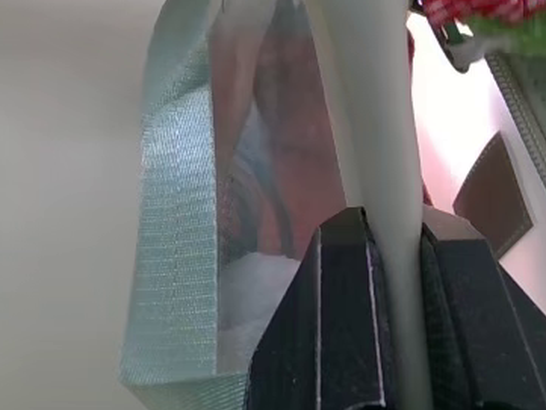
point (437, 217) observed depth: 8.3 centimetres
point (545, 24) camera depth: 10.4 centimetres
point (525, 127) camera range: 11.3 centimetres
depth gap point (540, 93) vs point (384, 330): 4.9 centimetres
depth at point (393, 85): 9.5 centimetres
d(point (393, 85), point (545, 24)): 3.4 centimetres
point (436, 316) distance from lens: 6.8 centimetres
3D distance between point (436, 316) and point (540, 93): 6.5 centimetres
